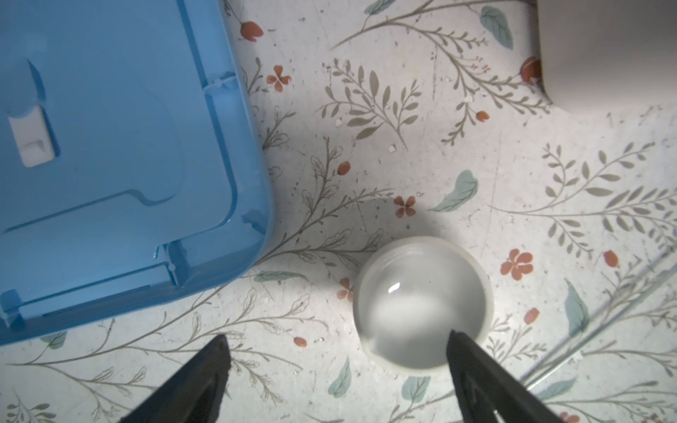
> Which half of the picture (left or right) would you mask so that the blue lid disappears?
left
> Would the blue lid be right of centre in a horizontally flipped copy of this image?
yes
